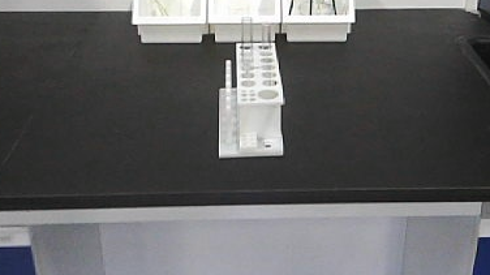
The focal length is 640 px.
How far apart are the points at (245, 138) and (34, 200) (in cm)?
32.2
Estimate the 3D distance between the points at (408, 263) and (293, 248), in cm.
26.1
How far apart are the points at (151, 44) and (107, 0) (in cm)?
25.8
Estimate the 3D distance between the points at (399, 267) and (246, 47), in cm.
69.6
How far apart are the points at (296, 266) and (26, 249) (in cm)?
65.3
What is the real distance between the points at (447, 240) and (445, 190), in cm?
25.9
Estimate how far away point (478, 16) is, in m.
1.543
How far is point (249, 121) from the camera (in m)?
1.008
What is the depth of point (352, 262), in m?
1.440
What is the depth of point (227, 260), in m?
1.429
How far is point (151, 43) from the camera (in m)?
1.376
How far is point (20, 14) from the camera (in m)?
1.572
